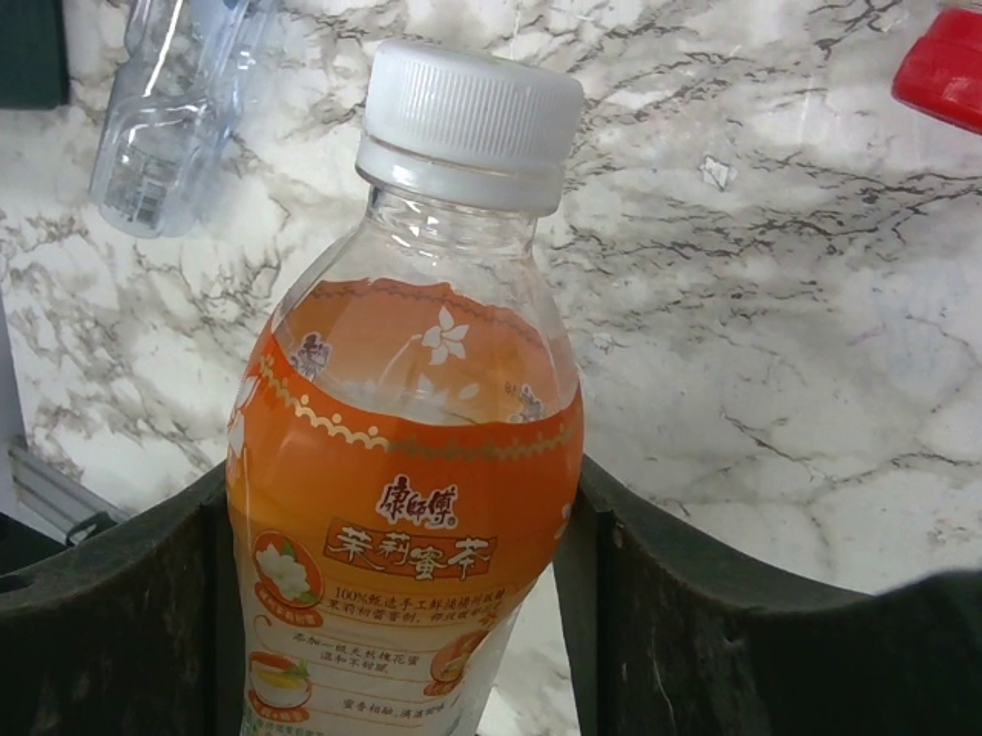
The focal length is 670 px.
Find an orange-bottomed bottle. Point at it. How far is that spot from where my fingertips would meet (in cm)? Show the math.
Where the fingertips would meet: at (408, 454), depth ≈ 14.9 cm
Orange-bottomed bottle: at (404, 456), depth ≈ 8.9 cm
Ahead = object depth − fingertip depth = 8.9 − 14.9 = -6.0 cm
Right of the fingertips ≈ 0.2 cm
Down from the fingertips ≈ -0.7 cm
Distance = √(ahead² + right² + down²) = √((-6.0)² + 0.2² + (-0.7)²) = 6.0 cm
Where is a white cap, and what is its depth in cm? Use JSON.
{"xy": [473, 115], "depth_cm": 9.0}
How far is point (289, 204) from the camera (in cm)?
33.3
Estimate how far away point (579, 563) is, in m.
0.109
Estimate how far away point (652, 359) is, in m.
0.234
